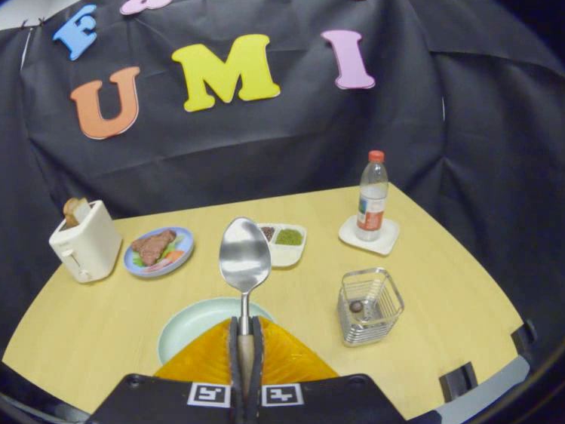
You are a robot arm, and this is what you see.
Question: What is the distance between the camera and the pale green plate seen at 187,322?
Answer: 0.358 m

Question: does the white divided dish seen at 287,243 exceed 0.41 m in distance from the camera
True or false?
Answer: true

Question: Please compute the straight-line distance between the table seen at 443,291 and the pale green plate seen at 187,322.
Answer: 0.483 m

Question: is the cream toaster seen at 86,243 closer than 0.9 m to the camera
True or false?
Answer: true

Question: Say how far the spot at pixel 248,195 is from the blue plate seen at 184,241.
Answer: 0.422 m

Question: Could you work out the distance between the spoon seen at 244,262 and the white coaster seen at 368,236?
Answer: 0.438 m

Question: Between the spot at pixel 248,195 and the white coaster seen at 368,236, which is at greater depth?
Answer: the spot at pixel 248,195

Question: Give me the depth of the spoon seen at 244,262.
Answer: 0.162 m

